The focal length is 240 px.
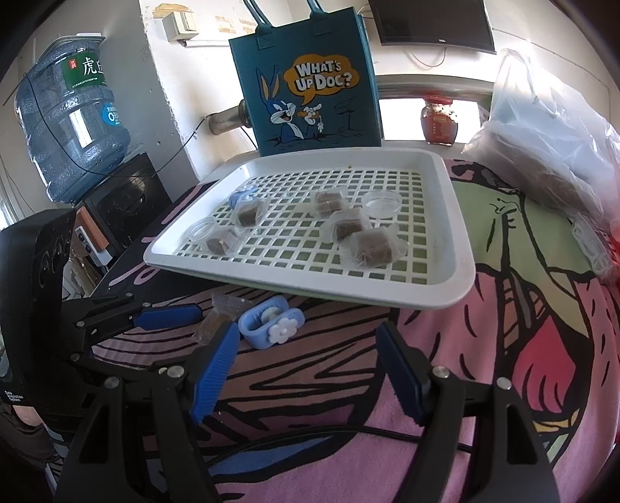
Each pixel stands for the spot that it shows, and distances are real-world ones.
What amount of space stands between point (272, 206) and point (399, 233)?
156mm

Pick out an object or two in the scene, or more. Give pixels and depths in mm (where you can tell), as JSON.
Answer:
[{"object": "colourful table cloth", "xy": [523, 329]}, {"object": "white tray", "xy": [453, 232], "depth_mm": 145}, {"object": "blue clip", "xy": [271, 329], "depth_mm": 144}]

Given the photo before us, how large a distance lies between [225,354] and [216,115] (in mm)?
633

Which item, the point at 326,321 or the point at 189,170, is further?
the point at 189,170

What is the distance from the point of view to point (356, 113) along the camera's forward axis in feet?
1.200

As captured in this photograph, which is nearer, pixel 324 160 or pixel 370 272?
pixel 370 272

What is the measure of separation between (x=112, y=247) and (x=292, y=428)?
496mm

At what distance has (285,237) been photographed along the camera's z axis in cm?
22.6

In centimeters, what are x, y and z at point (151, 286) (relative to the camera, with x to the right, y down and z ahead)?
(-18.4, 3.0, 23.8)

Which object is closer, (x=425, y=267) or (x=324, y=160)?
(x=425, y=267)

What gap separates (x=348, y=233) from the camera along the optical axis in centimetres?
19.0

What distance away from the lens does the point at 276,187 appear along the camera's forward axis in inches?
12.72

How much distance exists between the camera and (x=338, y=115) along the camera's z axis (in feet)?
1.244

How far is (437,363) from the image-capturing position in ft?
0.385

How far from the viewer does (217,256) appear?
0.229m

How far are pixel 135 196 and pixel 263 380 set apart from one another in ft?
1.677

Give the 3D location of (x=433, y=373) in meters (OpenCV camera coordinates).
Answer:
(0.046, 0.041, 0.071)

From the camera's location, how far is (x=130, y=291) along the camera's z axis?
0.242m
